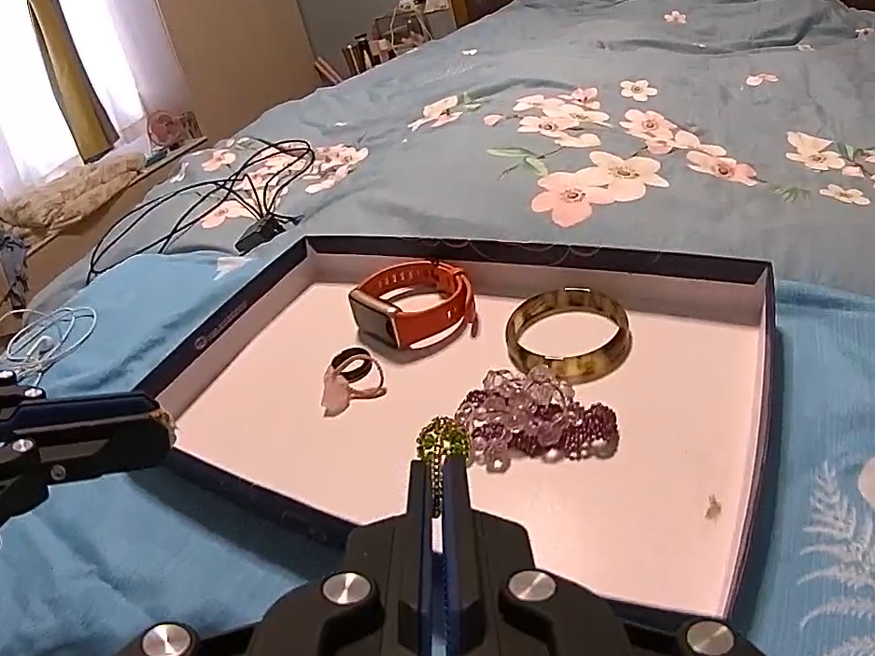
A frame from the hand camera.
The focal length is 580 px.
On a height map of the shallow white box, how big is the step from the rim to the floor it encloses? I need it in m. 0.023 m
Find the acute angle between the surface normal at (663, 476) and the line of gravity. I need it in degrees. 0 deg
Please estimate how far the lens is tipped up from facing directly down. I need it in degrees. 55 deg
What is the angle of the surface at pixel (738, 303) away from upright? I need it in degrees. 27 deg
